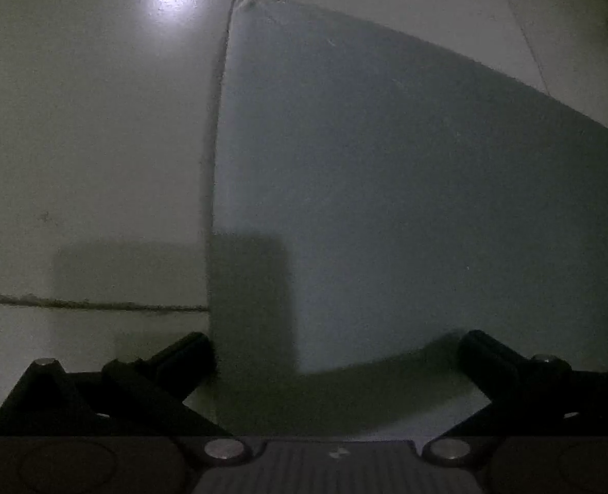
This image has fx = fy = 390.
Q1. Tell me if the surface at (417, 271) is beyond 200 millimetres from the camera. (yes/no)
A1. no

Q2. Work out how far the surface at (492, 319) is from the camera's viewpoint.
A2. 146 millimetres

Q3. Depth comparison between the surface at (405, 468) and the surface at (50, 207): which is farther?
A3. the surface at (50, 207)

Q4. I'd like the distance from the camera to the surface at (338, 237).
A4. 132 millimetres

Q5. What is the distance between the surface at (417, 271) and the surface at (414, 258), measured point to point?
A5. 5 millimetres

